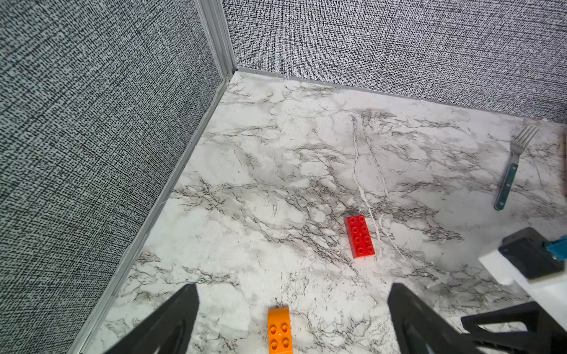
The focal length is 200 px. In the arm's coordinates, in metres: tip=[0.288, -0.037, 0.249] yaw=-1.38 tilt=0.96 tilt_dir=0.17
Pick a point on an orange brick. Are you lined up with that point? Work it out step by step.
Orange brick: pixel (279, 331)
Going straight down, the gripper lands at: (286, 293)
Offset right in the picture ≈ -0.009 m
Offset up in the picture ≈ -0.042 m
Picture right, in the arm's axes = (cos(yaw), sin(yaw)) = (cos(-1.38), sin(-1.38)) = (0.190, -0.982)
Picture up, in the arm's axes = (-sin(yaw), cos(yaw)) = (0.982, 0.190)
Move = offset right × picture right + offset up × picture up = -0.009 × (0.190, -0.982) + (-0.042) × (0.982, 0.190) = (-0.043, 0.001) m
Target = tip + move = (0.288, -0.037) + (-0.043, 0.001) = (0.245, -0.036) m
Distance to move = √((-0.043)² + 0.001²) = 0.043 m
Lined up (within 0.02 m)? 0.043 ≥ 0.02, so no
